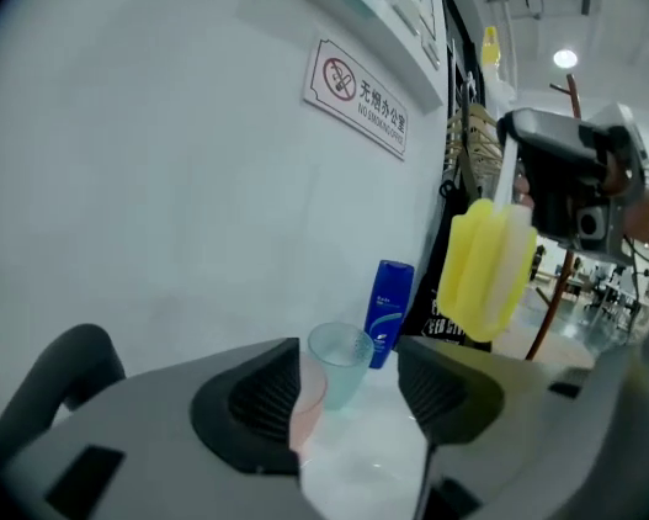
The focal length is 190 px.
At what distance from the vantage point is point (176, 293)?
15.6 centimetres

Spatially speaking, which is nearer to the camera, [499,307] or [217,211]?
[499,307]

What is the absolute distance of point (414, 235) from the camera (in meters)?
0.42

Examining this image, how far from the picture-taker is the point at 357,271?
32.2 centimetres

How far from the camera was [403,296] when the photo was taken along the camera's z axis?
0.807ft

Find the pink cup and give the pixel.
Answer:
[308,403]

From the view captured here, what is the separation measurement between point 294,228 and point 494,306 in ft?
0.68

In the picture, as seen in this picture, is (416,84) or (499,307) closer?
(499,307)

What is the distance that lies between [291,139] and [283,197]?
68 mm

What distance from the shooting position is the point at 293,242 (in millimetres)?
228

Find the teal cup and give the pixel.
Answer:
[344, 360]

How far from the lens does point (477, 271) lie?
0.09m

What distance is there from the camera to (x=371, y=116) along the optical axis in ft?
0.81

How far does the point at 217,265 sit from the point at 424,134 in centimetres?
51.1

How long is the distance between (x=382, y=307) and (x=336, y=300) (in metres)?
0.08

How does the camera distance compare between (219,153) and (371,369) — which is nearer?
(219,153)

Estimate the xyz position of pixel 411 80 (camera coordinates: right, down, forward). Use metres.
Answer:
(0.177, -0.382, 0.262)

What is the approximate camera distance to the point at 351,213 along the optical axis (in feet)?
0.92

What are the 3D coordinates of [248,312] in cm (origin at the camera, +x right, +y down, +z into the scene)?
(-9.0, 6.2, 21.1)
